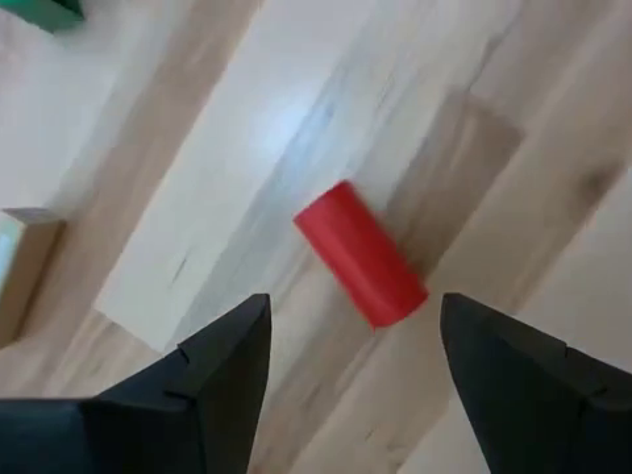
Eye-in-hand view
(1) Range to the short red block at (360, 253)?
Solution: ~17.2 centimeters
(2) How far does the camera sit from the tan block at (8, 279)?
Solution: ~20.2 centimeters
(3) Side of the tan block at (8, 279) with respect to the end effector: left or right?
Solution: Left
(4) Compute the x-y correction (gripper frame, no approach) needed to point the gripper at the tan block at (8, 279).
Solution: Left: 15.8 centimeters / down: 3.1 centimeters
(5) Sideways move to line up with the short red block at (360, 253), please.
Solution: Right: 0.7 centimeters
